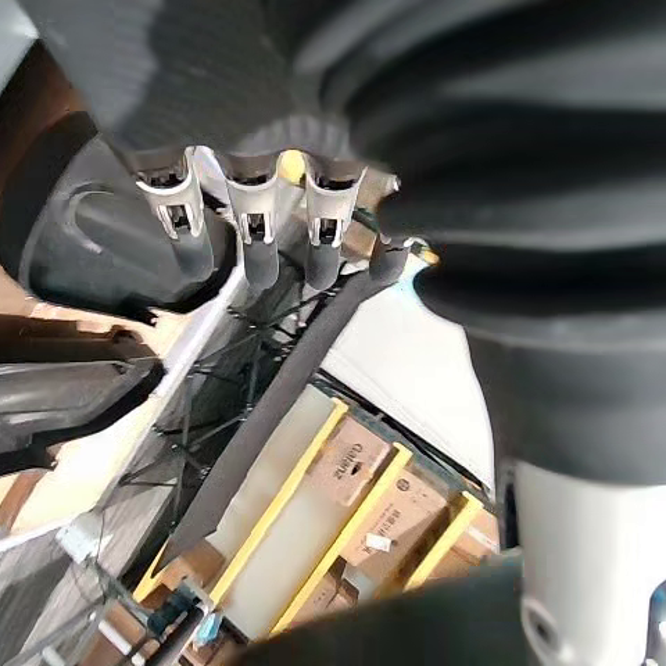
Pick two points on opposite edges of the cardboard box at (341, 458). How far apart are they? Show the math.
True span ≈ 27.2 cm
Endpoints: (323, 445), (371, 479)
Span in pixels = √((371 − 323)² + (479 − 445)²) = 59 px
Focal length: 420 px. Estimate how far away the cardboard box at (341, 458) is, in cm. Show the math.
Depth = focal length × true span / span in pixels = 420 × 27.2 / 59 = 193.6 cm
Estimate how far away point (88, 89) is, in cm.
6.1
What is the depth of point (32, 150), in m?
0.27
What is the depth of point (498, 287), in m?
0.06
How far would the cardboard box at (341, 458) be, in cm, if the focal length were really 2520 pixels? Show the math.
Depth = focal length × true span / span in pixels = 2520 × 27.2 / 59 = 1161.8 cm
